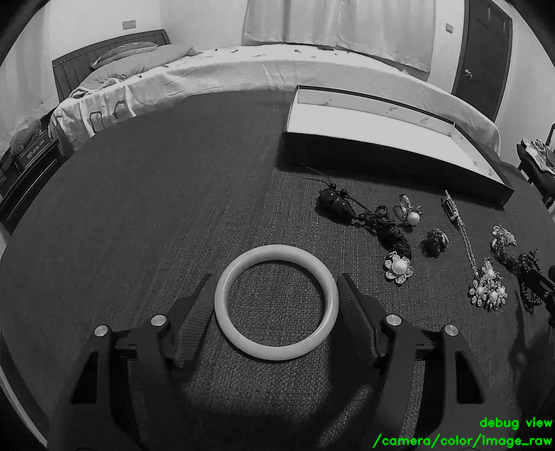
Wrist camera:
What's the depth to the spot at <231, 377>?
Approx. 8.7 centimeters.

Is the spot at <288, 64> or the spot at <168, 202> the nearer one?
The spot at <168, 202>.

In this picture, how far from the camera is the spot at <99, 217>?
Approx. 15.9 centimeters.

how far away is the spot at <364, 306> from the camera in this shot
Approx. 8.3 centimeters.

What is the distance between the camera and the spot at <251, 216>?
Approx. 15.9 centimeters.

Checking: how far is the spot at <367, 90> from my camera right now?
Approx. 45.3 centimeters.

